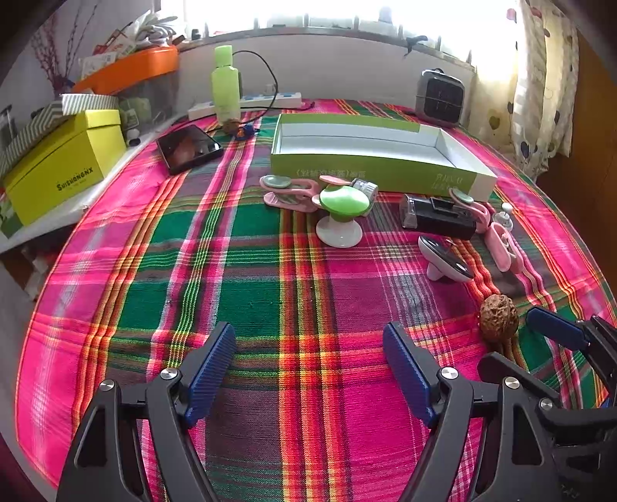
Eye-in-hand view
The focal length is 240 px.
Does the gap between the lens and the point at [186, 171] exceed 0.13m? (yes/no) Yes
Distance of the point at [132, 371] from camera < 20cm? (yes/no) Yes
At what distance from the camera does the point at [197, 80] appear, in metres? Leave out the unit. 0.472
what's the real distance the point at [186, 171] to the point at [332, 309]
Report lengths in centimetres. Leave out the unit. 23.7
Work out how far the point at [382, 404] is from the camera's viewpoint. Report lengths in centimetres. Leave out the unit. 9.6
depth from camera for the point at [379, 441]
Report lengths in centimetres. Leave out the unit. 8.4
